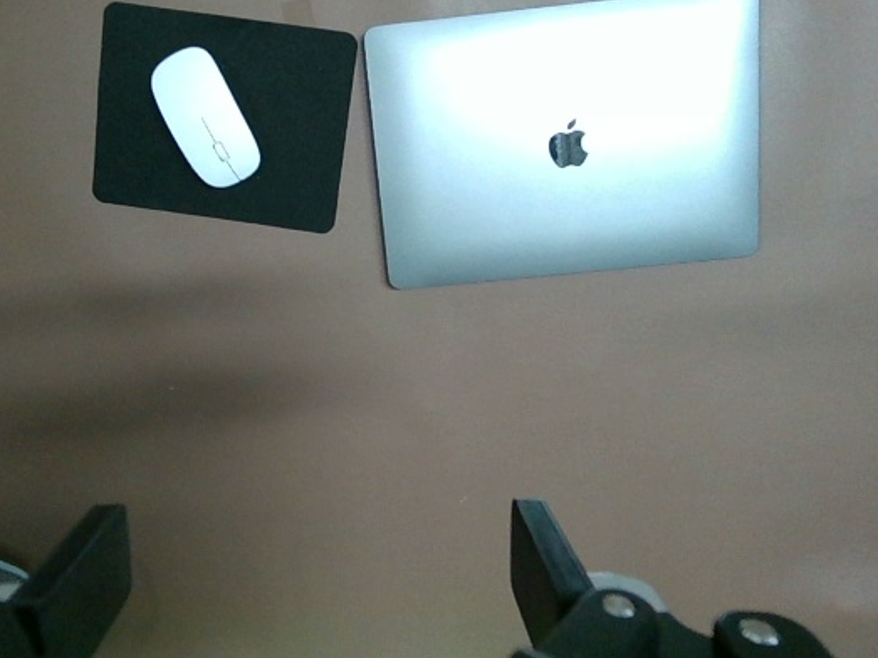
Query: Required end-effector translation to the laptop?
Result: 18.3cm to the right, 13.8cm up and 36.7cm forward in the gripper frame.
